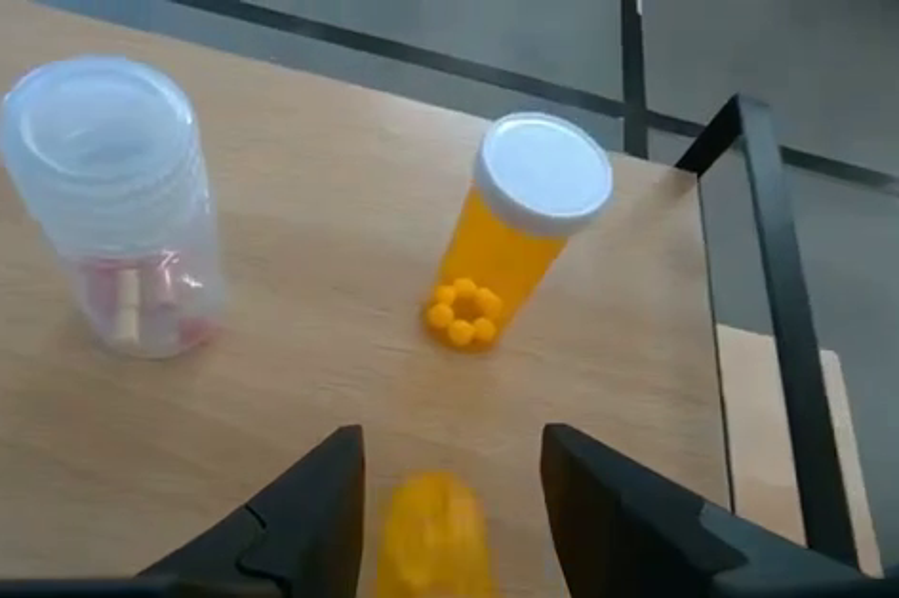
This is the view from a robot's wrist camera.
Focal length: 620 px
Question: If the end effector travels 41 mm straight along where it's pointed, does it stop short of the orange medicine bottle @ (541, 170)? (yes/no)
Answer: No

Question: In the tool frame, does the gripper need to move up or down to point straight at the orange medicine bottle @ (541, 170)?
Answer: Up

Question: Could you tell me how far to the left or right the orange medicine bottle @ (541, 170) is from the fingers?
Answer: Right by 1.5 cm

